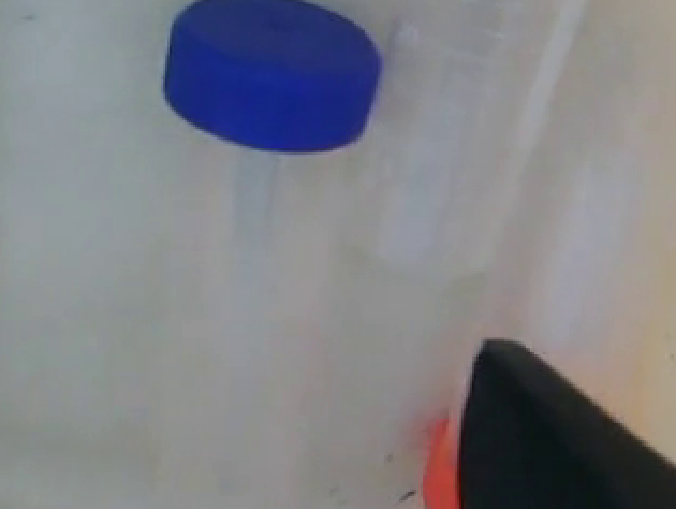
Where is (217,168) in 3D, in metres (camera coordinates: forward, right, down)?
(0.196, -0.022, -0.016)

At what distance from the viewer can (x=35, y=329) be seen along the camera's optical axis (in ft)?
0.691

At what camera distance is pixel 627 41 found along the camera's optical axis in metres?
0.187

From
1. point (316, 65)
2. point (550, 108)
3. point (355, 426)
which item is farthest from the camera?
point (355, 426)

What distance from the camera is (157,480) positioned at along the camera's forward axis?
9.10 inches

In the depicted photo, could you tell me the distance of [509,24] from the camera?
0.610 ft

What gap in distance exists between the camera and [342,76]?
6.38 inches

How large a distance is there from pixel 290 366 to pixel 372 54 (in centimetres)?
7.3

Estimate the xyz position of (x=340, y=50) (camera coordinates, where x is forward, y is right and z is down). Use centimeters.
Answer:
(16.9, 0.1, -3.3)

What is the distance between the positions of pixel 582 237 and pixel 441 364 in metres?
0.038

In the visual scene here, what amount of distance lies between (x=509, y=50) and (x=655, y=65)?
0.024 metres

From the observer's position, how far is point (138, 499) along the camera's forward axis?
23.3 cm

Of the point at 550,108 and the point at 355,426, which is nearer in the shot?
the point at 550,108

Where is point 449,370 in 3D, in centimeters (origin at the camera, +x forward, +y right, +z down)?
(22.0, 2.2, 2.3)

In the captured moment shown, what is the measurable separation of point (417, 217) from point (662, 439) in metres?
0.062

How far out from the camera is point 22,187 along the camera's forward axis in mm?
195

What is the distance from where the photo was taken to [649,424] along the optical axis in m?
0.217

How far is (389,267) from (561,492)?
0.112 meters

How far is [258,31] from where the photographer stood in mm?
168

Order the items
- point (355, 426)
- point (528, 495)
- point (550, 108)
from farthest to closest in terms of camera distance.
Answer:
1. point (355, 426)
2. point (550, 108)
3. point (528, 495)

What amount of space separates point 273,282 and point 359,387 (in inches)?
1.18

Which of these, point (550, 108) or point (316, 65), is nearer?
point (316, 65)
